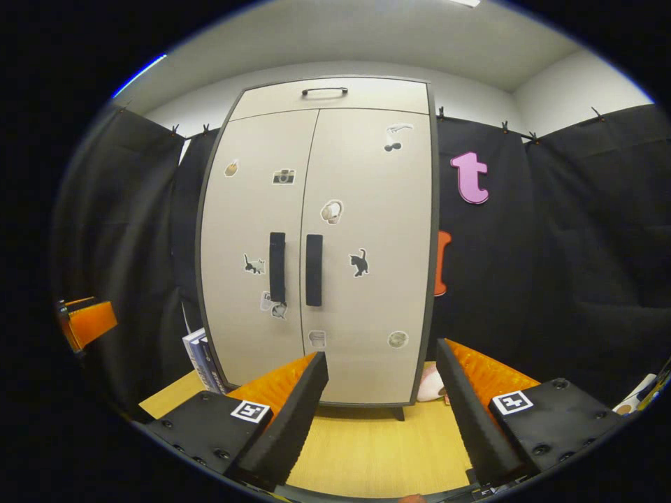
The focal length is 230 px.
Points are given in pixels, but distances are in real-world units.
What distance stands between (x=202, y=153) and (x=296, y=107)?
0.801 meters

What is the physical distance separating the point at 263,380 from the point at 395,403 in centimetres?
54.9

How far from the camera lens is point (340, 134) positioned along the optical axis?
0.441 m

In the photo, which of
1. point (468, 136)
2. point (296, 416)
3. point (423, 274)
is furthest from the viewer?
point (468, 136)

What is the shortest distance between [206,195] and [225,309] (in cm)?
32.2

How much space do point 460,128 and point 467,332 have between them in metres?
1.126

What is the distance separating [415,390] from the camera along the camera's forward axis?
44.6 cm

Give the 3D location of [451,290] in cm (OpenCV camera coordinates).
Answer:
(48.4, 19.1, 84.0)

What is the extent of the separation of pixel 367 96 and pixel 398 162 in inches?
9.44

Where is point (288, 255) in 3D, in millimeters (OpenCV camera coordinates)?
(-100, 9, 463)

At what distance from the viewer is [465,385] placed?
0.081 m

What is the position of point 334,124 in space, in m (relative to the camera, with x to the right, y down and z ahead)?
(-0.017, -0.334, 0.443)

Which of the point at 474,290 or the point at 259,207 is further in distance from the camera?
the point at 474,290

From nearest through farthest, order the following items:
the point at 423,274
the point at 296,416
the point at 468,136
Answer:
1. the point at 296,416
2. the point at 423,274
3. the point at 468,136

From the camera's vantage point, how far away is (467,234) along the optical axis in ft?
2.700

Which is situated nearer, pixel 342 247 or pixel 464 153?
pixel 342 247

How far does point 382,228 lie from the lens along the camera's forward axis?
1.424 feet

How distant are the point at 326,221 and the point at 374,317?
246 mm

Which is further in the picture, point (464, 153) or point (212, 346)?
point (464, 153)

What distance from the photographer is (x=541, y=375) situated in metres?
0.509

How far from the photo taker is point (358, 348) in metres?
0.457

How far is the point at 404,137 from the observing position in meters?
0.421

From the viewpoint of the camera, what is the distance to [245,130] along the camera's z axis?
18.71 inches
